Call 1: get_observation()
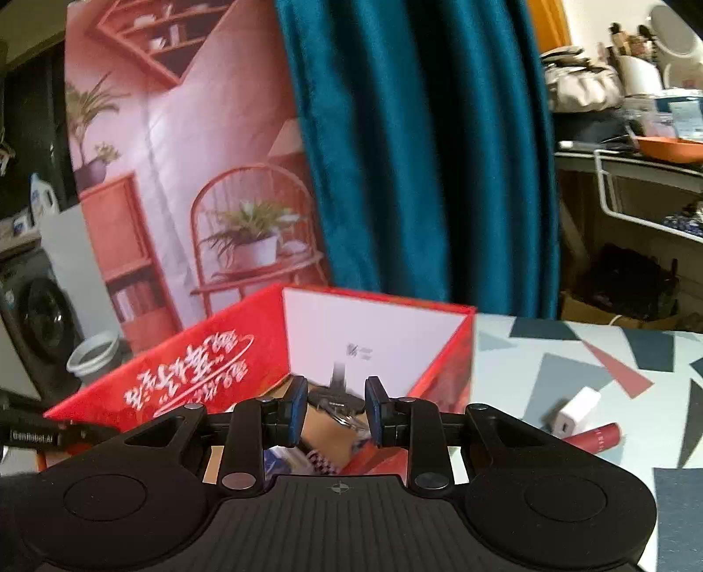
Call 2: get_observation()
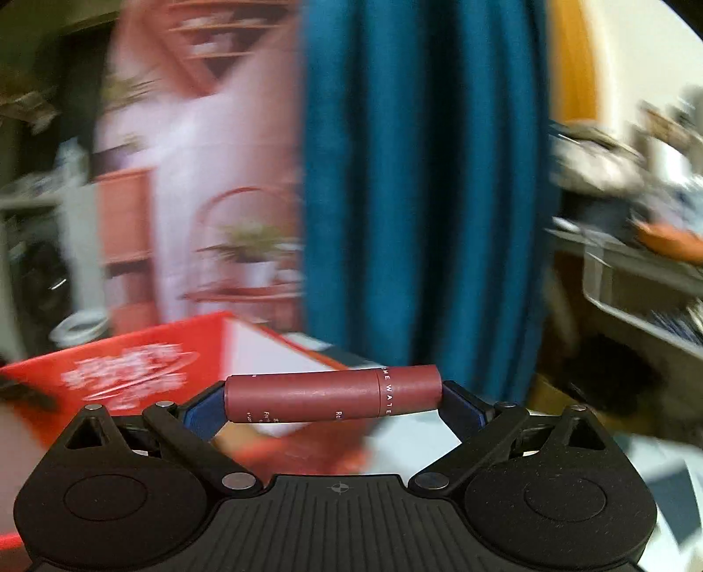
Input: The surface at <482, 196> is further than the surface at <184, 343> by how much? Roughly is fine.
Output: The extra depth of the surface at <482, 196> over the surface at <184, 343> is 72 mm.
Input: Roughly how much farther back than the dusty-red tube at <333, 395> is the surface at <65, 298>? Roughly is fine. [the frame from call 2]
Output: The depth of the surface at <65, 298> exceeds that of the dusty-red tube at <333, 395> by 1423 mm.
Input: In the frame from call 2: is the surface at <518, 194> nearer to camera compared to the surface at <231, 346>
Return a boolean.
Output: false
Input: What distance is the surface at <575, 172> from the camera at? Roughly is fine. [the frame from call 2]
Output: Relative to the camera, the surface at <575, 172> sits at a depth of 455 mm.
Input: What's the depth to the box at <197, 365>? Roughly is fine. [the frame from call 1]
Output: The box at <197, 365> lies at roughly 306 mm from the camera.
